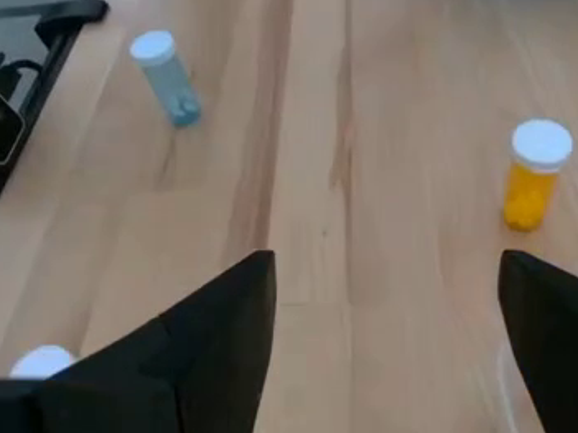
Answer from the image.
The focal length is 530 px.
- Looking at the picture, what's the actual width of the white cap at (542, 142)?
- 2.6 cm
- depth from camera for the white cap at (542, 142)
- 23.9 cm
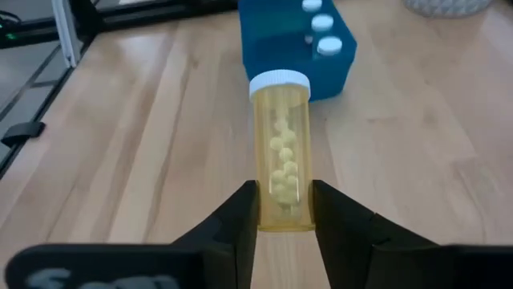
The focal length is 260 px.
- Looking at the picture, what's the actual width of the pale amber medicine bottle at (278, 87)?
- 2.1 cm
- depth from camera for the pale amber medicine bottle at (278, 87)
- 10.7 cm
